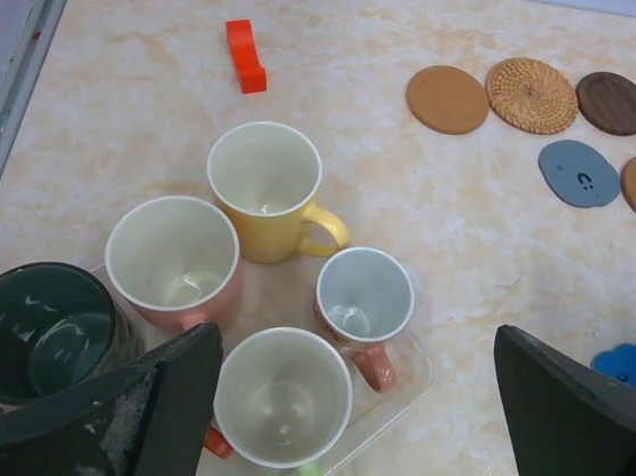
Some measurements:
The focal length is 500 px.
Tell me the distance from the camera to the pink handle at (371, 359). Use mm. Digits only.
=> 342
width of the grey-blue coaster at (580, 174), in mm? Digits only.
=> 86
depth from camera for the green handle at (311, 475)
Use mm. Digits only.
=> 286
